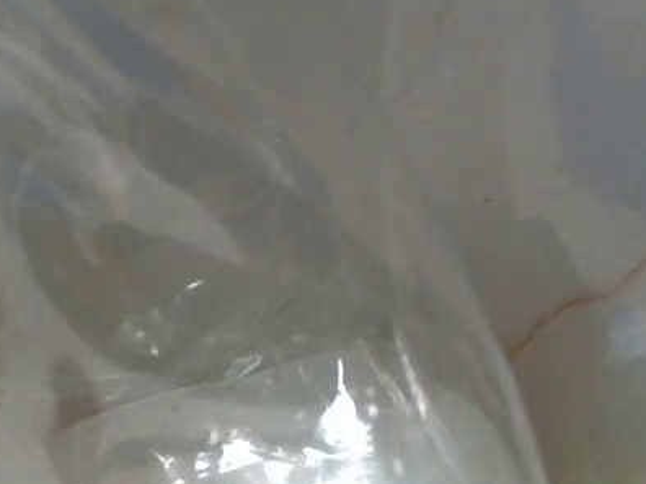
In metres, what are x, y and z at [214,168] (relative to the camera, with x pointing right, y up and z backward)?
(-0.013, 0.008, -0.074)

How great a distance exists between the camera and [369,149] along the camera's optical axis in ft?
0.25

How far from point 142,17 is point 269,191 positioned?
0.076ft

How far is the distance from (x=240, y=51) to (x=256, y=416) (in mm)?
46

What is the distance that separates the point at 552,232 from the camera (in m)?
0.08

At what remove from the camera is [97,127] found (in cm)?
7.0

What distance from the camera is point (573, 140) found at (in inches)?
3.05

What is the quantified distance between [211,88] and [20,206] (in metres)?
0.03

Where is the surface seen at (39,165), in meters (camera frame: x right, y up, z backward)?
(-0.033, 0.009, -0.072)

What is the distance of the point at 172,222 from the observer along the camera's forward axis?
7.5cm

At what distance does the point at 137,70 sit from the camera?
0.227ft

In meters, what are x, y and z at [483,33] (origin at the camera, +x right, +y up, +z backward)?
(0.017, 0.022, -0.072)

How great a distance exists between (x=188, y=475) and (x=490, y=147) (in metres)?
0.06

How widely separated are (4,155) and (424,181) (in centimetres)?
4.9

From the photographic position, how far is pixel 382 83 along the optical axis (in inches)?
2.87

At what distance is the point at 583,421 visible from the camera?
0.296ft

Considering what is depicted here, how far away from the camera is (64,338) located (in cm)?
8.0

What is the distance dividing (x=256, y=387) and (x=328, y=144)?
0.03 m
